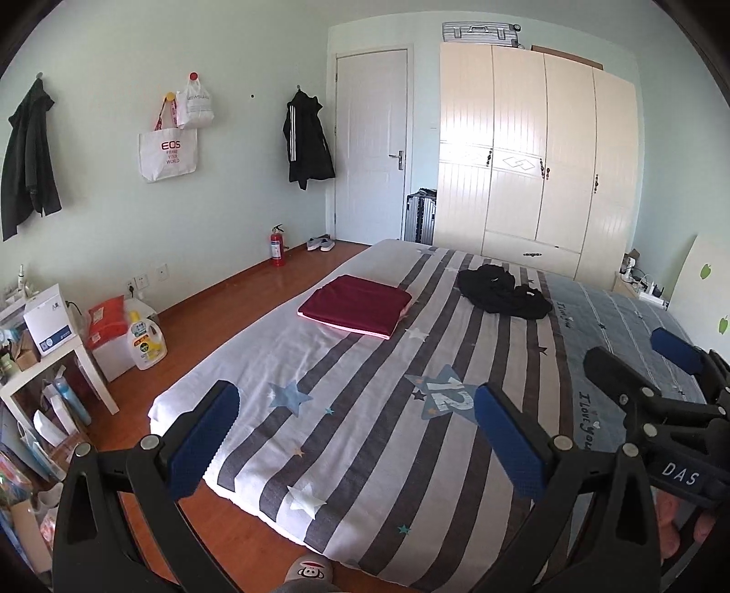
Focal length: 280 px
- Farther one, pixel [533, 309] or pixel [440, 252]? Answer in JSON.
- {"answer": "pixel [440, 252]"}
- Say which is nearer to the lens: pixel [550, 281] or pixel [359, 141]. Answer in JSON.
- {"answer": "pixel [550, 281]"}
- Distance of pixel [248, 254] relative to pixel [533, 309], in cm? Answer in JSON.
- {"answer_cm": 206}
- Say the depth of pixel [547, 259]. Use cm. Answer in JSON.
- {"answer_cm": 170}
